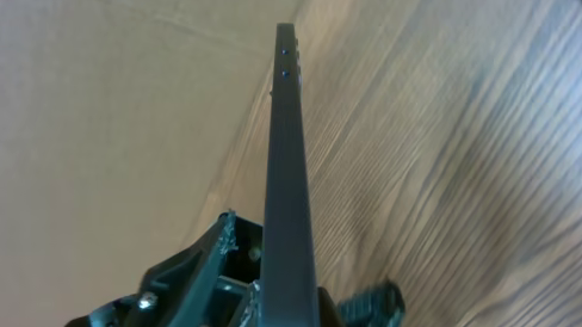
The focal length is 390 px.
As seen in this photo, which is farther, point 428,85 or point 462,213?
point 428,85

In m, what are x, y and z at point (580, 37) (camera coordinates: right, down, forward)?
(0.209, -0.091, 0.272)

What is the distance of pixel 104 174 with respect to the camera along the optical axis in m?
0.502

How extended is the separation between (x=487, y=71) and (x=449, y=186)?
0.103 metres

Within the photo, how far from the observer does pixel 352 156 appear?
418mm

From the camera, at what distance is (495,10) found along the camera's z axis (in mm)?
316

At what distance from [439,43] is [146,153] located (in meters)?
0.378

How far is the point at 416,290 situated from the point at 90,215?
428 mm

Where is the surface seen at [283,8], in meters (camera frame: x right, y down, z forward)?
(-0.009, -0.194, 0.486)

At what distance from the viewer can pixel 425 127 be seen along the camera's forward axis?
0.357m

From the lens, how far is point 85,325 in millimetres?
249

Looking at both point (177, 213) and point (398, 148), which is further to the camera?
point (177, 213)

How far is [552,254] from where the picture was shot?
27.6 cm

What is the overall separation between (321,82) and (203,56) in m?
0.147

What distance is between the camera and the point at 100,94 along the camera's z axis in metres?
0.435

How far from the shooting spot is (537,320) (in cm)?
28.1

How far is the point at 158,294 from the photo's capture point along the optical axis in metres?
0.173

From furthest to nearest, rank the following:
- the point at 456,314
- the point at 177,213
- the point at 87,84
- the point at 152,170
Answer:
the point at 177,213 > the point at 152,170 > the point at 87,84 > the point at 456,314

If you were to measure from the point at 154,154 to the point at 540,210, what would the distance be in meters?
0.443

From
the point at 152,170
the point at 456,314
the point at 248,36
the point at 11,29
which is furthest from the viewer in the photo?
the point at 152,170

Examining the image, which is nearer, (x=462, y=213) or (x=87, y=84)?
(x=462, y=213)

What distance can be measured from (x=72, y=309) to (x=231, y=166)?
35.2cm

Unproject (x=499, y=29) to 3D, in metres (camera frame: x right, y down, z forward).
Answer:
(0.172, -0.111, 0.313)
